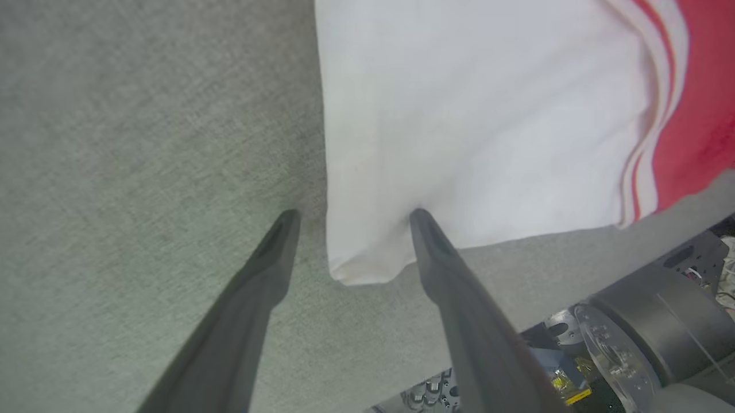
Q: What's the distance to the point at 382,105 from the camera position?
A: 92 mm
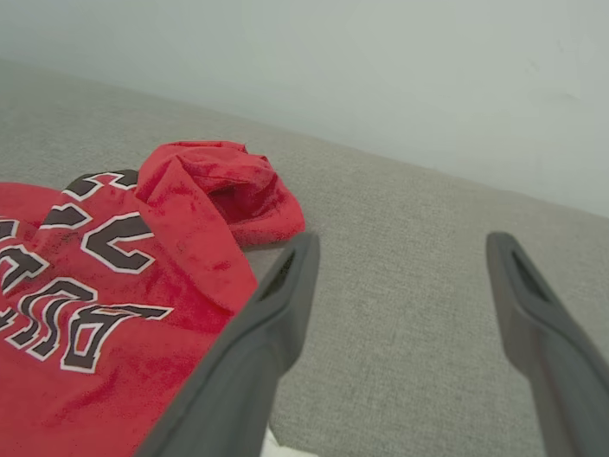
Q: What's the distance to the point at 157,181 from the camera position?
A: 302 mm
